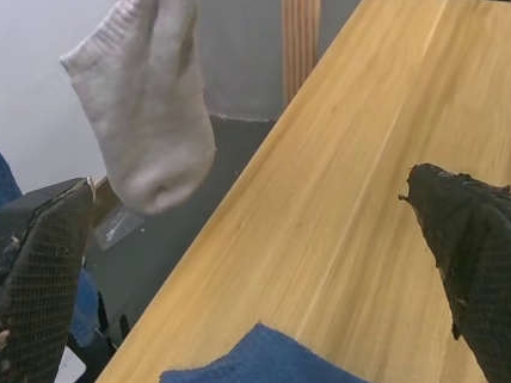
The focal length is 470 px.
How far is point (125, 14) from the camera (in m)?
0.24
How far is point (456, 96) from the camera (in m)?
0.42
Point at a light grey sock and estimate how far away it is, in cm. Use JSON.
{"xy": [134, 70], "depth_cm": 25.9}
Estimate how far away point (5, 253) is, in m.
0.07
